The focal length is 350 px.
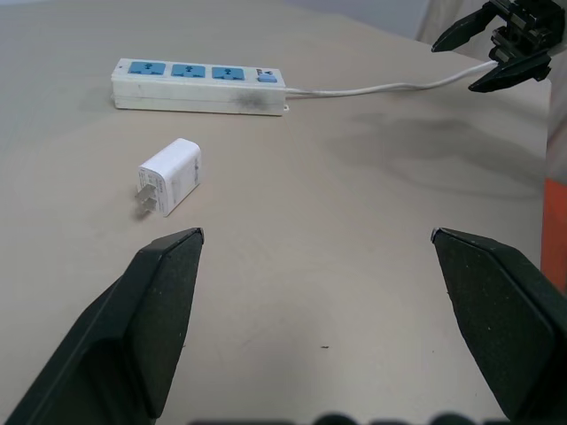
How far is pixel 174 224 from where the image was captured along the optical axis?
24.5cm

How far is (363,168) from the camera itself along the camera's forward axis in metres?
0.330

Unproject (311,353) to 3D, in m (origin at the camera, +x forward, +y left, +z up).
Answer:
(0.189, -0.015, -0.076)

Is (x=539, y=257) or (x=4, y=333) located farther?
(x=539, y=257)

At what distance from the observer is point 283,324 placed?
0.652ft

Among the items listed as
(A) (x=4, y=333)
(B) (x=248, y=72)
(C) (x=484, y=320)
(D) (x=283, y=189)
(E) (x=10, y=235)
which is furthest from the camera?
(B) (x=248, y=72)

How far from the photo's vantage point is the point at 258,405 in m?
0.166

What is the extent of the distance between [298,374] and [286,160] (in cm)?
19.6

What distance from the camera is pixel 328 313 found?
0.208 m

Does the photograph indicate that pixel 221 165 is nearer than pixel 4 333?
No

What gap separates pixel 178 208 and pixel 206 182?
0.037m

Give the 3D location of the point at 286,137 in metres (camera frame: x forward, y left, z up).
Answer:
(0.357, -0.003, 0.078)

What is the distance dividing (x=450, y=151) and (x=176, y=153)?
0.287 m

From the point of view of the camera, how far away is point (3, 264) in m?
0.204

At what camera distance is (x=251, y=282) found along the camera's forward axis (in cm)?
21.8

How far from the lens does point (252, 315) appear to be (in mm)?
201

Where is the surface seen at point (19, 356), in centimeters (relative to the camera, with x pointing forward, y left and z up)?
(16.7, 12.8, -6.9)

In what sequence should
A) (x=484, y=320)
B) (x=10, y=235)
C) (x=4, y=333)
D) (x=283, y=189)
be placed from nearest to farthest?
(x=484, y=320) < (x=4, y=333) < (x=10, y=235) < (x=283, y=189)

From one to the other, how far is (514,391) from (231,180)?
9.79 inches

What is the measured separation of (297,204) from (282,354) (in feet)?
0.411

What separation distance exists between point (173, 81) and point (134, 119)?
56 mm

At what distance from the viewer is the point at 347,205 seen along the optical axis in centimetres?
28.6

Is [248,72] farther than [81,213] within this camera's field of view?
Yes
